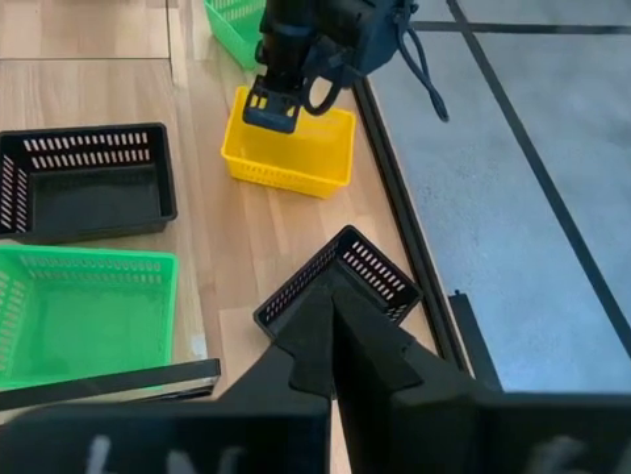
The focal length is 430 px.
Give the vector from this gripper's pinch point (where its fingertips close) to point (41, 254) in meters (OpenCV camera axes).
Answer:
(-0.240, -0.002, 0.237)

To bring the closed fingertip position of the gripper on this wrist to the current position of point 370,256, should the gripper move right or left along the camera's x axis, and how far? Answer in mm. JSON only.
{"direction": "right", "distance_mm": 57}

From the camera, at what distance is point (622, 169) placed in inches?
76.09

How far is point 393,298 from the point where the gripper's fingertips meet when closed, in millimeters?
390

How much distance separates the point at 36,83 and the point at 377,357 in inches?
22.48

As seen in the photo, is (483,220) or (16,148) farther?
(483,220)

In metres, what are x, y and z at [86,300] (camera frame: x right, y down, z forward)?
(-0.226, 0.063, 0.400)

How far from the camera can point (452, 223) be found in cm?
158.1

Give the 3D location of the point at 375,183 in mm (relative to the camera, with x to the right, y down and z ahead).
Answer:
(79, -72, 573)

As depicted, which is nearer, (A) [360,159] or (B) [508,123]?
(A) [360,159]

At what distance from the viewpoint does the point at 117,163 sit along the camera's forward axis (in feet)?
1.47

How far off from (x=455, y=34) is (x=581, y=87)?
674mm

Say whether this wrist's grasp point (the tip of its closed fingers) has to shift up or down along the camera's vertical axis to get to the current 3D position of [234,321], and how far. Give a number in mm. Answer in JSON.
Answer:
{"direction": "down", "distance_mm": 74}

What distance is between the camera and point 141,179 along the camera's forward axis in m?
0.46

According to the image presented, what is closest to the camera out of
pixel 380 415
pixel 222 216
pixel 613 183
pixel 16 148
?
pixel 380 415

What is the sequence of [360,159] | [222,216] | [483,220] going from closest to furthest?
1. [222,216]
2. [360,159]
3. [483,220]

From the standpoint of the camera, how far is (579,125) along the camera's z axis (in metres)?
1.99

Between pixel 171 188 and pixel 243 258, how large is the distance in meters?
0.12

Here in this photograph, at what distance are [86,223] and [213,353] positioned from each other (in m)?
0.19

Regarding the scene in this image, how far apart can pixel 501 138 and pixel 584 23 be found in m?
1.15

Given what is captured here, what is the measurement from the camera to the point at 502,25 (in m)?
2.19

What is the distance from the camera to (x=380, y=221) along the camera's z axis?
21.61 inches

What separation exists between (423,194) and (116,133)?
1337mm

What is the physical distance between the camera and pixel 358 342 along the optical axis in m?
0.07

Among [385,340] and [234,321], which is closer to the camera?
[385,340]

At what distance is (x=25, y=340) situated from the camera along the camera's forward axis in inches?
14.64

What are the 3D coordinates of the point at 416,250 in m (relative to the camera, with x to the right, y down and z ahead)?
(0.124, 0.017, 0.533)
